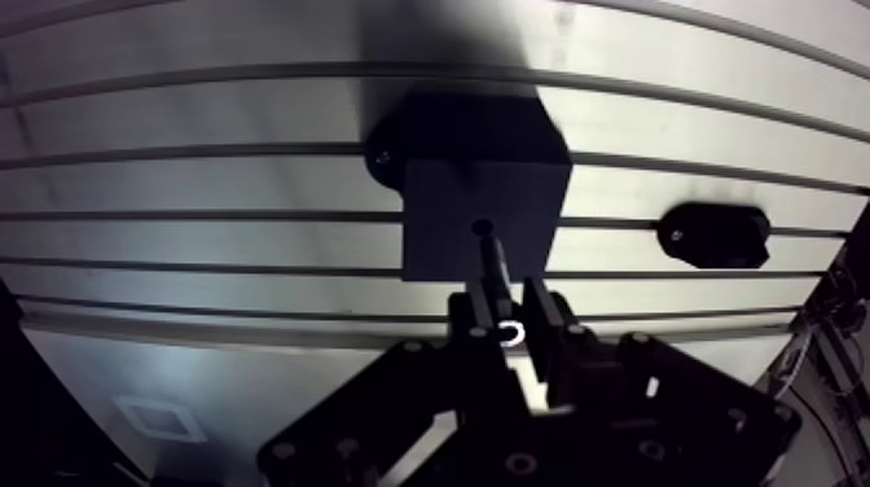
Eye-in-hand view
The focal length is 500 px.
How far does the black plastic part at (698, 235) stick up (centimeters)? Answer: Approx. 3.6 cm
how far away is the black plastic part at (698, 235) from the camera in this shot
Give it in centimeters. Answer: Approx. 30.5 cm
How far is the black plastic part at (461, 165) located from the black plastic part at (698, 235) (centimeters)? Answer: Approx. 20.2 cm
